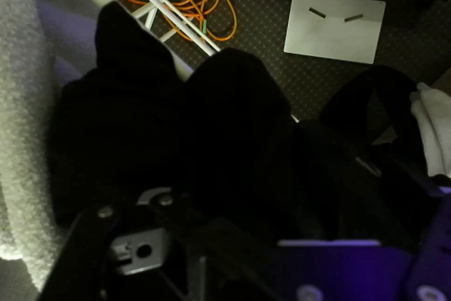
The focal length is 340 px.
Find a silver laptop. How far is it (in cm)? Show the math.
Location: (333, 27)
Opposite edges: (288, 20), (379, 33)
Apparent size = √((379 - 288)² + (33 - 20)²) = 92 px
True size ≈ 30.0 cm
Distance = focal length · true size / apparent size = 340 · 30.0 / 92 = 110.9 cm
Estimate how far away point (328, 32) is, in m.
1.128
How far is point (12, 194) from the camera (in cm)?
14.9
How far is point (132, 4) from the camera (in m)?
1.109
